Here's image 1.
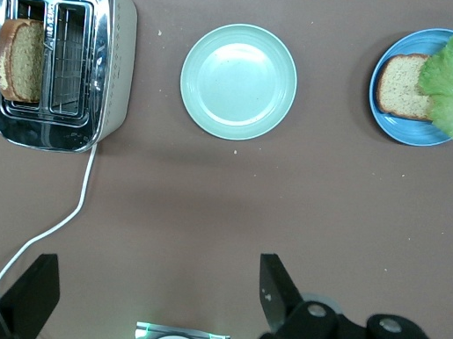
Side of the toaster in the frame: left.
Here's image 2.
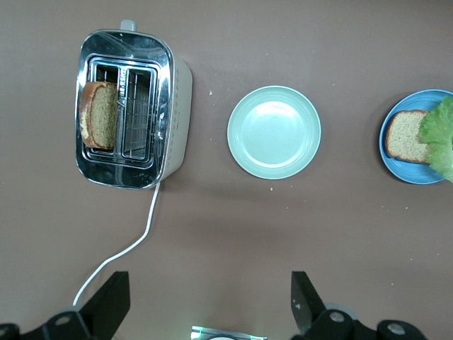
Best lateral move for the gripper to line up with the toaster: left.
